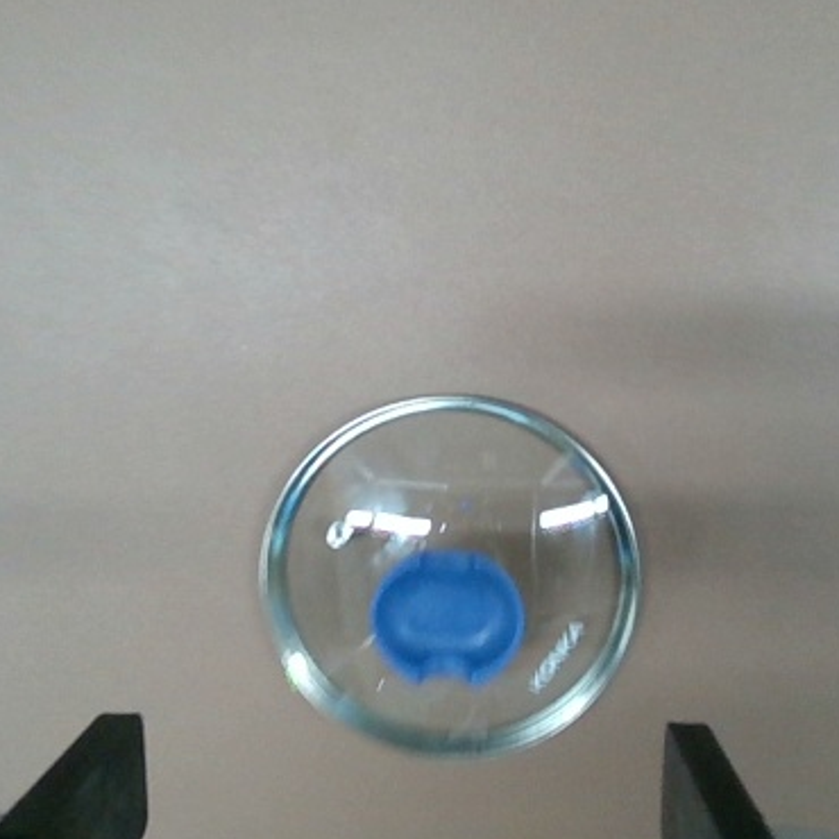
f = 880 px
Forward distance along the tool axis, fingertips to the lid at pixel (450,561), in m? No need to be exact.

approx. 0.19 m

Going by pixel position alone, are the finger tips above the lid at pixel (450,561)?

no

